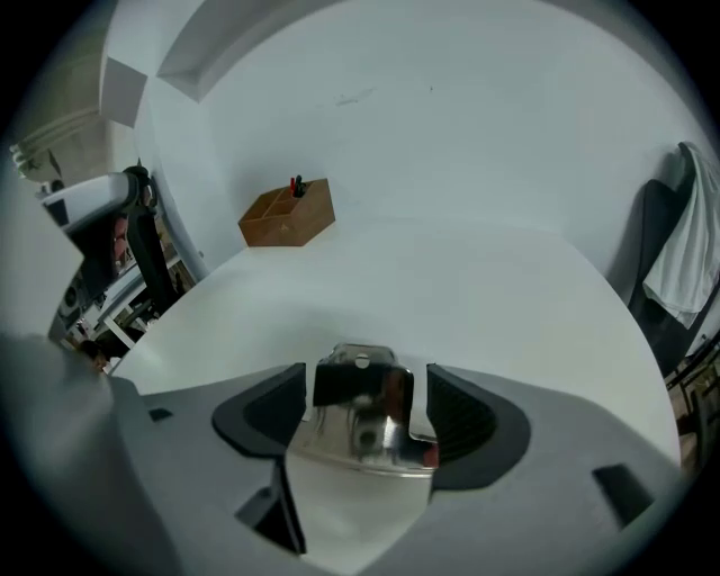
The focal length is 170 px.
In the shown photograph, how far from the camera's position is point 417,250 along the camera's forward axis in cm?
28.4

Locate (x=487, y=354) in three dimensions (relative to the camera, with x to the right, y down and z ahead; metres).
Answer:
(0.127, 0.072, 0.140)

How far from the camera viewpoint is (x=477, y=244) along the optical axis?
0.918 ft

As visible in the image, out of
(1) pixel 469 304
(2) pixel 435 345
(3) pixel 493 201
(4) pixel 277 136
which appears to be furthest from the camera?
(4) pixel 277 136

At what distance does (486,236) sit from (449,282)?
0.592 ft

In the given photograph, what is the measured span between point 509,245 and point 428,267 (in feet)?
0.63

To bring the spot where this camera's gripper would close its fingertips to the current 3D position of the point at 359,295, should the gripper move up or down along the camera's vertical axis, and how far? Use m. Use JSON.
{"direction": "up", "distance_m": 0.038}

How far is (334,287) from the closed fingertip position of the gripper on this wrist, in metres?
0.14

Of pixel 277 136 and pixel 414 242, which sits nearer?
pixel 414 242

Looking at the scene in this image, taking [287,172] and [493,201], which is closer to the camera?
[493,201]

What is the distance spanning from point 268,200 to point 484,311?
0.54 m

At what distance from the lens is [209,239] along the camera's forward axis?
0.52m

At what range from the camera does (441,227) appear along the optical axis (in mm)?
337

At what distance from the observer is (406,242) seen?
308 mm

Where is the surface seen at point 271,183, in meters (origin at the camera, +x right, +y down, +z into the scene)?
(-0.274, -0.307, 0.441)

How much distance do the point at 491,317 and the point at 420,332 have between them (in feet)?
0.30

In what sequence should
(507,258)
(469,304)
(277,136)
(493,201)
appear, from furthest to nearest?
1. (277,136)
2. (493,201)
3. (507,258)
4. (469,304)

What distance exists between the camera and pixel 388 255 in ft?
0.93

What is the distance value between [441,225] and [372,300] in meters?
0.26

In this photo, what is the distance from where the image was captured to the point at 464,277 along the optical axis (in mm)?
223

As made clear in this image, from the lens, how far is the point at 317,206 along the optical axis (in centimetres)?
37.3

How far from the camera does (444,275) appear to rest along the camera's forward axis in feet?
0.76

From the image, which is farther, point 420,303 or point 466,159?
point 466,159

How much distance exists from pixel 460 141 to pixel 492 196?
5.28 inches

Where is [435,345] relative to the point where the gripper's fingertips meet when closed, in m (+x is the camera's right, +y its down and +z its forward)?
(0.082, 0.010, 0.051)

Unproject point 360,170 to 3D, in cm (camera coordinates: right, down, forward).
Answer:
(-0.2, -26.5, 35.3)

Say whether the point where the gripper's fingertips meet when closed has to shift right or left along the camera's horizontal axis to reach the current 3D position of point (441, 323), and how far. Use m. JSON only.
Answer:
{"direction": "right", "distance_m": 0.096}
